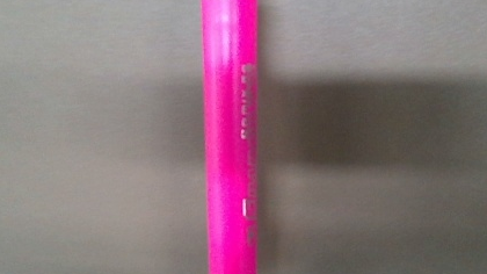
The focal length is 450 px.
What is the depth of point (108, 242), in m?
0.17
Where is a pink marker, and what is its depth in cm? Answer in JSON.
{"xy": [227, 0], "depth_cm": 11.6}
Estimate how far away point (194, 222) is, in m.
0.17
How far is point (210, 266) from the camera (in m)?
0.14
